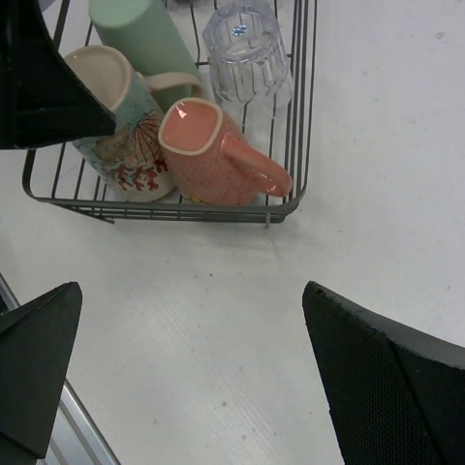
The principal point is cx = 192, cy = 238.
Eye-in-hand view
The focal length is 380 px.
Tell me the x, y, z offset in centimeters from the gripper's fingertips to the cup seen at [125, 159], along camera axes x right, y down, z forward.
(-5.6, -8.5, 17.4)
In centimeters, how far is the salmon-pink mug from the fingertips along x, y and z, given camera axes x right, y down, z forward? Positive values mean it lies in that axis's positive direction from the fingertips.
(1.9, -7.4, 15.3)
